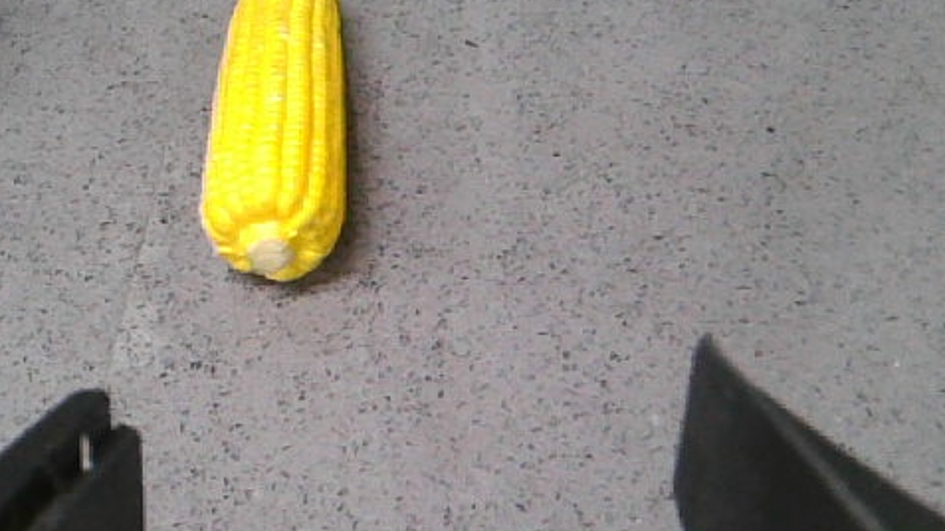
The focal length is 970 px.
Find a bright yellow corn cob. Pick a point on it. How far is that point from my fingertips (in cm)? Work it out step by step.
Where the fingertips would meet: pixel (408, 452), depth: about 11.7 cm
Bright yellow corn cob: pixel (274, 193), depth: about 31.3 cm
Forward = object depth - fingertip depth = 31.3 - 11.7 = 19.6 cm
Right of the fingertips: about -3.8 cm
Down from the fingertips: about -2.9 cm
Straight-line distance = sqrt(forward^2 + right^2 + down^2) = sqrt(19.6^2 + (-3.8)^2 + (-2.9)^2) = 20.2 cm
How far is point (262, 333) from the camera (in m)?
0.333
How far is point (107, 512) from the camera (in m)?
0.104
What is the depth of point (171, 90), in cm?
41.9
